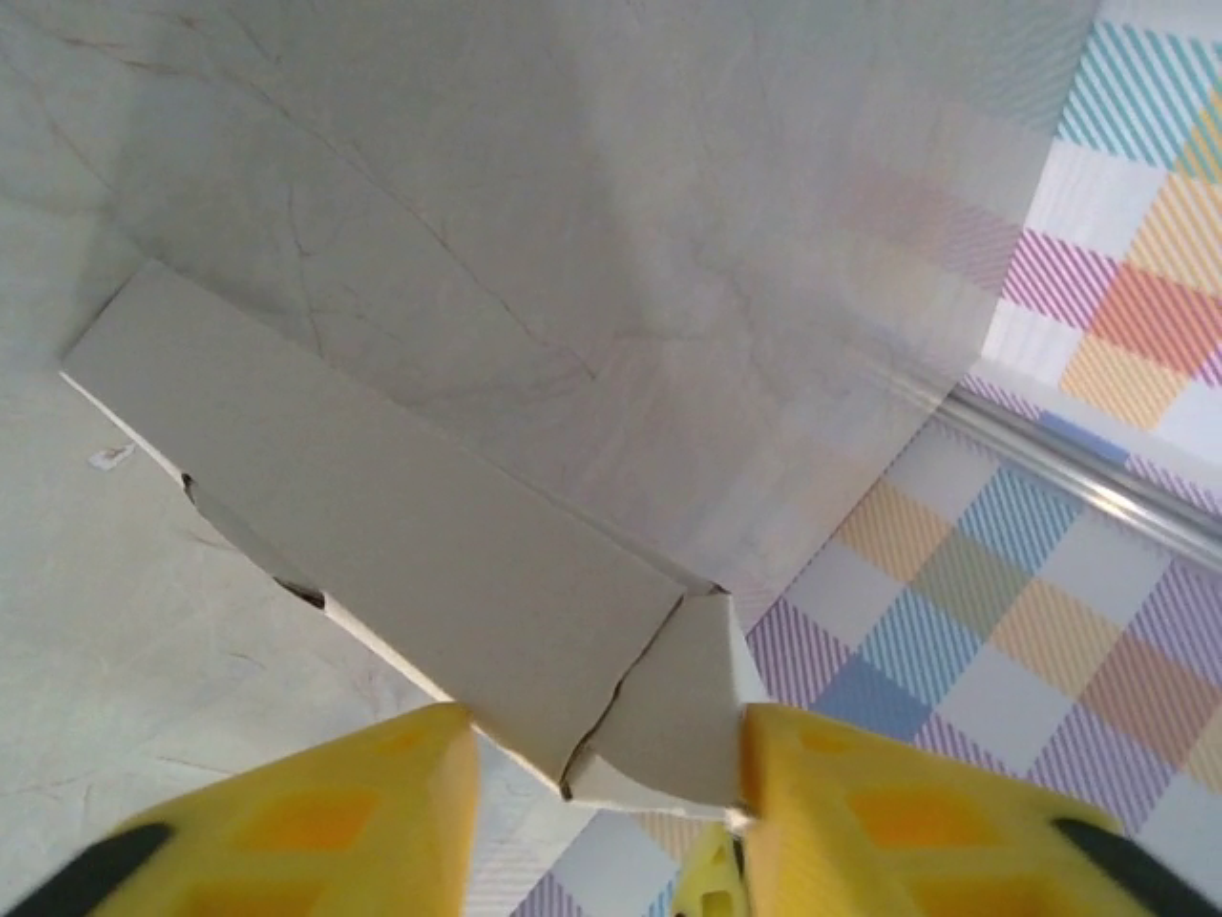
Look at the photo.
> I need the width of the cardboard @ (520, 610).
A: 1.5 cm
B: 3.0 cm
B
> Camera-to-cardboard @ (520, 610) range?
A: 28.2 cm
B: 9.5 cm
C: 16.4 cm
B
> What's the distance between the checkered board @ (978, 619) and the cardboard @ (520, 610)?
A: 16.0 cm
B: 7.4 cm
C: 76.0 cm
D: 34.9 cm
C
